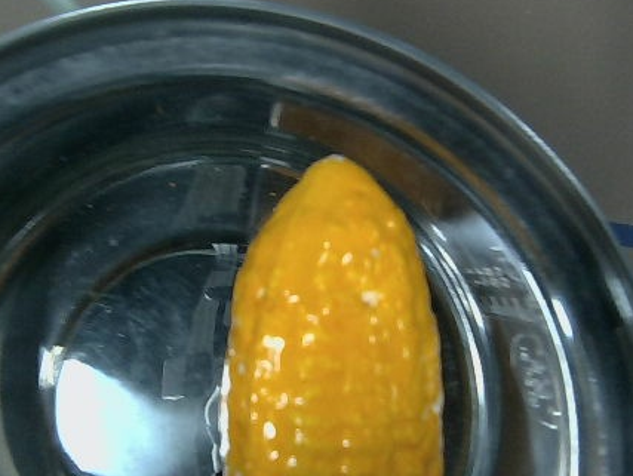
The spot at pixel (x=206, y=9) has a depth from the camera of 6.8 inches.
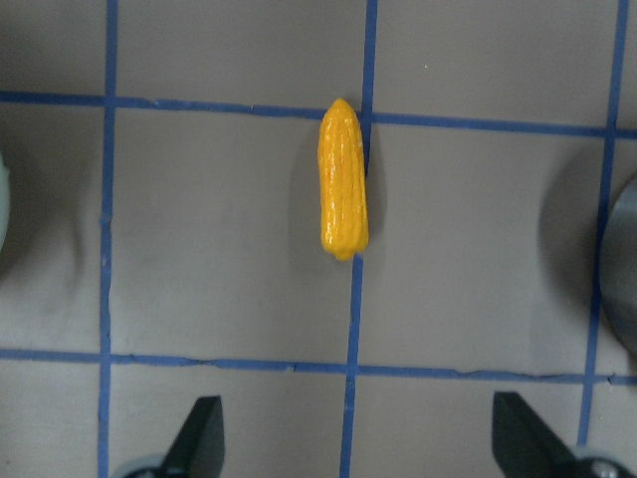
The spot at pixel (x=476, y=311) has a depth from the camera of 17.3 inches.
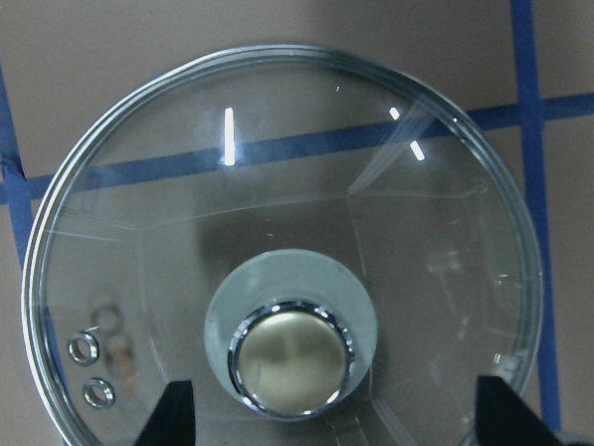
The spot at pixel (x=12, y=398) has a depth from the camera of 8.7 inches.
